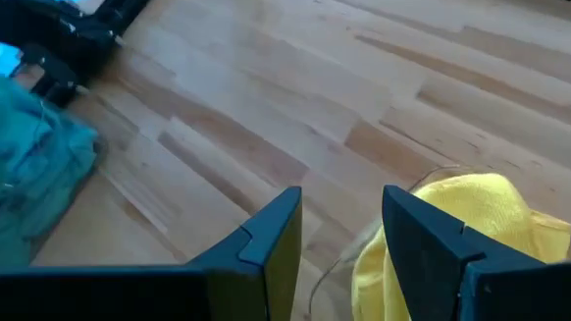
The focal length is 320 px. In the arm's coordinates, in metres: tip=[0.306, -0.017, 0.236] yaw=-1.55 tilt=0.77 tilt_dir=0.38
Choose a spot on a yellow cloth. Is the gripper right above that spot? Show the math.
Yellow cloth: at (478, 197)
Spot straight below the gripper: (404, 241)
Gap right in the image ~ 0.059 m
Gap up in the image ~ 0.021 m
Image right, in the arm's axes = (cos(yaw), sin(yaw)) = (cos(-1.55), sin(-1.55)) = (0.021, -1.000)
Image up, in the arm's axes = (-sin(yaw), cos(yaw)) = (1.000, 0.021)
Move = gap right * image right + gap up * image up = 0.059 * (0.021, -1.000) + 0.021 * (1.000, 0.021) = (0.022, -0.059) m
New position = tip + move = (0.306, -0.017) + (0.022, -0.059) = (0.328, -0.076) m
Distance to move = sqrt(0.022**2 + (-0.059)**2) = 0.063 m
Lined up (within 0.02 m)? 0.063 >= 0.02, so no
